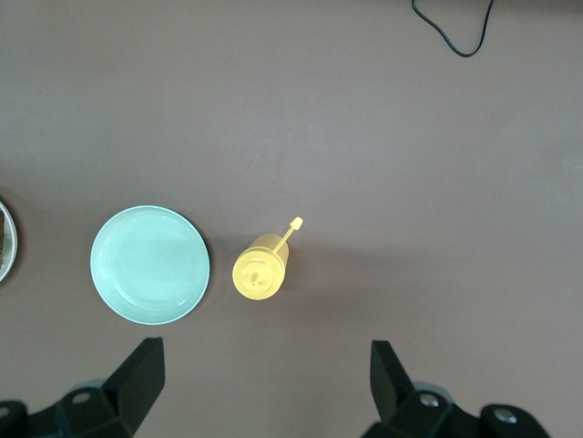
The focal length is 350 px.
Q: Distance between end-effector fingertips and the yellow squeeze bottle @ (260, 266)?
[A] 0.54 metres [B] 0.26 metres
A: B
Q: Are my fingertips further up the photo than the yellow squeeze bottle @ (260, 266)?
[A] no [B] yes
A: A
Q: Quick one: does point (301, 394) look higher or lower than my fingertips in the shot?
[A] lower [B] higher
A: A
